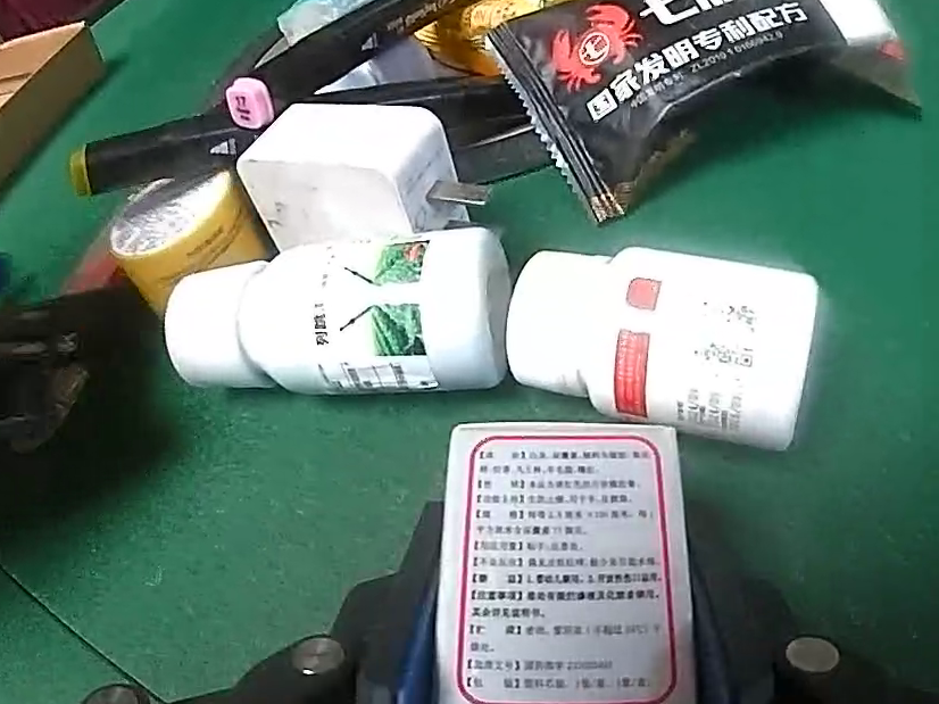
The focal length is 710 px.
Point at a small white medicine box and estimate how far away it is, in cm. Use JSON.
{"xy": [564, 571], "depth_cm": 9.4}
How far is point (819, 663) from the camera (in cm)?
7.5
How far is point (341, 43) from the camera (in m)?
0.183
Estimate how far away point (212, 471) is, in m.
0.155
